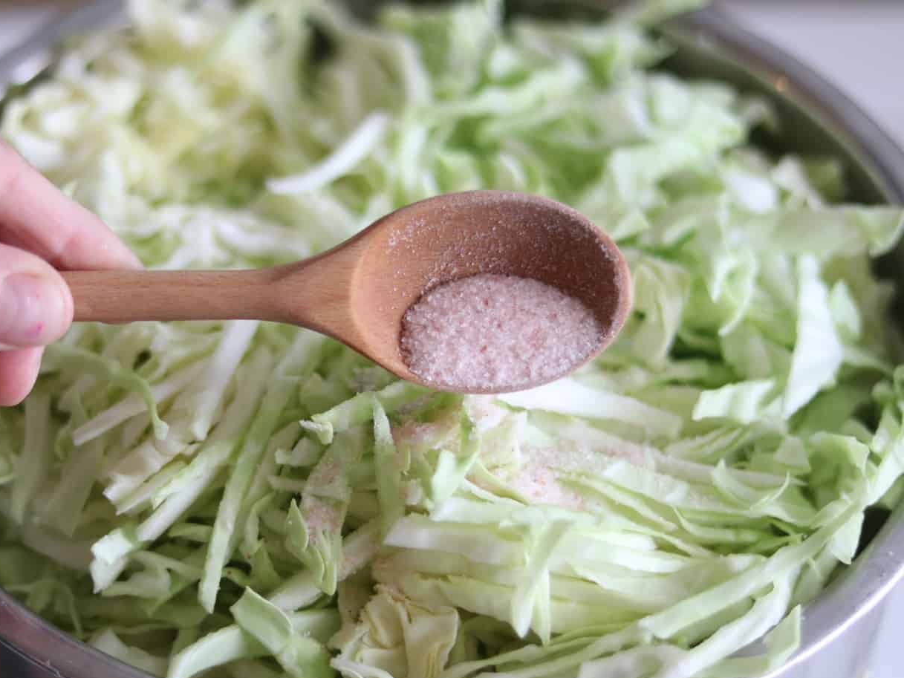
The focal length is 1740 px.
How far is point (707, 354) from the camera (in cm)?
37.6
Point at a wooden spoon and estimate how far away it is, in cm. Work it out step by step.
Pixel: (388, 277)
Opposite edges: (78, 304), (621, 255)
Apparent span = sqrt((621 - 78)**2 + (304 - 255)**2) = 545 px
Real span ~ 10.3 cm
Depth = focal length * real span / apparent span = 1740 * 10.3 / 545 = 32.9 cm
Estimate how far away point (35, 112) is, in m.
0.429
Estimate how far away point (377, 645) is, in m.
0.318
